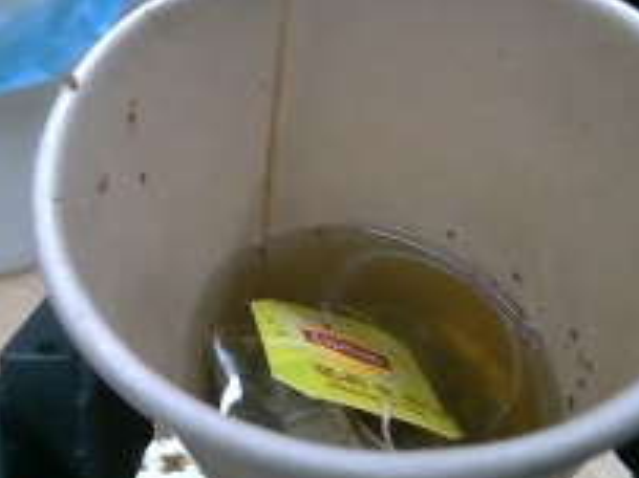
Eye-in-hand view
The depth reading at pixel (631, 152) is three inches.
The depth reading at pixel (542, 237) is four inches.
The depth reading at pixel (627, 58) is three inches.
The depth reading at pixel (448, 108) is four inches.
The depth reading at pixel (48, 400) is three inches.
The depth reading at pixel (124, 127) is three inches.
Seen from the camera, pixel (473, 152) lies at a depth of four inches.
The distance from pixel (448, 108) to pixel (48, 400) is three inches.
